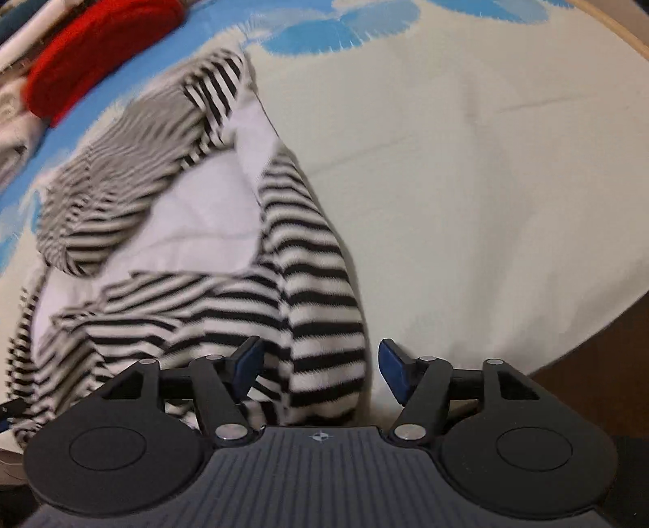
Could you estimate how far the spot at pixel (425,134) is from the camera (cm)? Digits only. 21.9
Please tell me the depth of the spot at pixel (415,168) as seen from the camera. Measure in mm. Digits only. 208
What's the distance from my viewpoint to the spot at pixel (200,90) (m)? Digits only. 0.288
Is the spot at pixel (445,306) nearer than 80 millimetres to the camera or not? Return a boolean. False
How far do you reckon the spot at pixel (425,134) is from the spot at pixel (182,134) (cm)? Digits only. 23.9
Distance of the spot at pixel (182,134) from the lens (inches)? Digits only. 10.7
